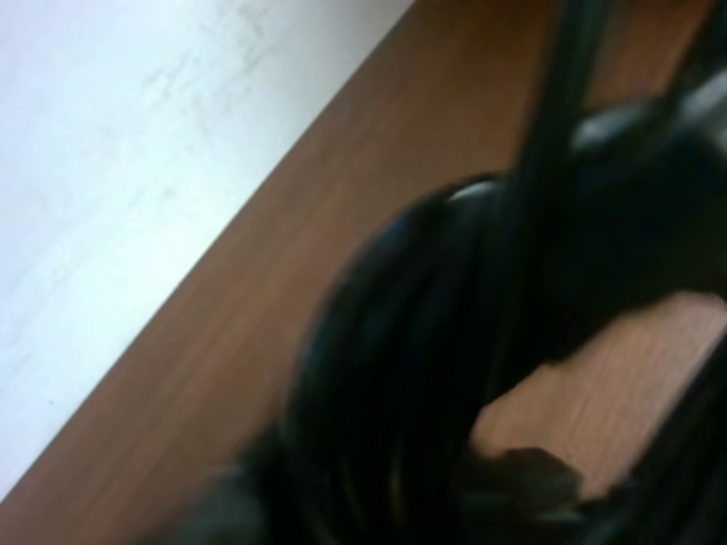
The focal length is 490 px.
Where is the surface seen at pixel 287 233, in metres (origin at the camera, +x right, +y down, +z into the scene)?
(-0.098, -0.049, 0.633)

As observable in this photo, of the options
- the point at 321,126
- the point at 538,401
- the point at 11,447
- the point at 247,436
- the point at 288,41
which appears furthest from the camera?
the point at 321,126

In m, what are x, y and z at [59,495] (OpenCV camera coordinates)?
(-0.325, 0.239, 0.525)

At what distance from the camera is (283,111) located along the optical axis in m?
0.696

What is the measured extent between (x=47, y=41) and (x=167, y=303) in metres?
0.313

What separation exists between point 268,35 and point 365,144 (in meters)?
0.186

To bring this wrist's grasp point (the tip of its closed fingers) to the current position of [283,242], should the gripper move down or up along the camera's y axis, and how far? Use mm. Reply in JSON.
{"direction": "up", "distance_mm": 71}

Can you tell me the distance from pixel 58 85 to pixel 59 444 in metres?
0.392

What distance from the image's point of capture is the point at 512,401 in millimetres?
424

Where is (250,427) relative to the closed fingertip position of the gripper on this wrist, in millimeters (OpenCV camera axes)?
(-114, 123, 402)

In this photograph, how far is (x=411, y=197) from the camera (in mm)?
597

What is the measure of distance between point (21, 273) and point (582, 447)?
54.6cm

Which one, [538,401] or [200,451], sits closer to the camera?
[538,401]

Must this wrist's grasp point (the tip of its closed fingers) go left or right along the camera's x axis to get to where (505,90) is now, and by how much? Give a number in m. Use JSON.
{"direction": "right", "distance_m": 0.188}

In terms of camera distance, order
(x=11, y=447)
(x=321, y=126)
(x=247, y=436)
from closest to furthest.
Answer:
(x=247, y=436)
(x=11, y=447)
(x=321, y=126)

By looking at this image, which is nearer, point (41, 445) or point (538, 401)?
point (538, 401)

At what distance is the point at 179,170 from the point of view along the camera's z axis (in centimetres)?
59.6

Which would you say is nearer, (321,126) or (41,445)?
(41,445)

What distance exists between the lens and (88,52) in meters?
0.481

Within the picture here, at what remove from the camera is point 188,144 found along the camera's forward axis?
0.595 metres

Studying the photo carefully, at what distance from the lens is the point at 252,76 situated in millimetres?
638

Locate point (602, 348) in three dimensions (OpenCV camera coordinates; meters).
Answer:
(0.209, 0.067, 0.425)

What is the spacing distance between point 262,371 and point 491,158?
0.363m

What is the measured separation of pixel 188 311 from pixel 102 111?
0.803 ft

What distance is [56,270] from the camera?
0.520 meters

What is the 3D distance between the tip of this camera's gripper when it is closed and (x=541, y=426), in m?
0.357

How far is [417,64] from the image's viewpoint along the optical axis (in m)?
0.745
